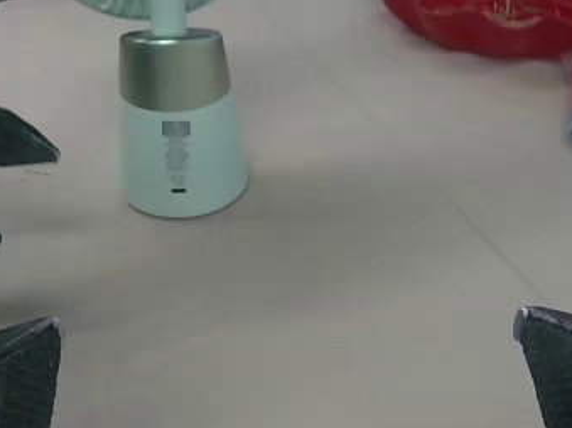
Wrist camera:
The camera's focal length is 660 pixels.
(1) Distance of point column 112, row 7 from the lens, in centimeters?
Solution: It's roughly 34.8 centimeters from the lens.
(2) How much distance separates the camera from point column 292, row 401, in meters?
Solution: About 0.279 meters.
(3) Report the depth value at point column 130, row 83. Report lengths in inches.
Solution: That's 14.0 inches.
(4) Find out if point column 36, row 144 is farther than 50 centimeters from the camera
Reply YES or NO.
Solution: NO
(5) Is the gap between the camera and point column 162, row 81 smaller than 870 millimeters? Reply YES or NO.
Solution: YES
